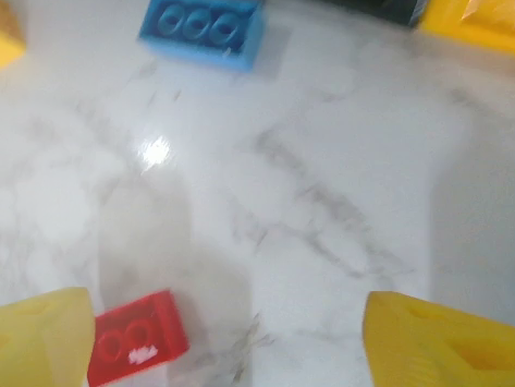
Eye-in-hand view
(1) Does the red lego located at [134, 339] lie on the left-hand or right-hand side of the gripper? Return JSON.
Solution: {"answer": "left"}
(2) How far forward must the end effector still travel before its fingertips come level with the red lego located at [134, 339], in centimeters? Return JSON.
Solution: {"answer_cm": 7.8}
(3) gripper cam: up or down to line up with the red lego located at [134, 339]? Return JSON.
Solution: {"answer": "down"}
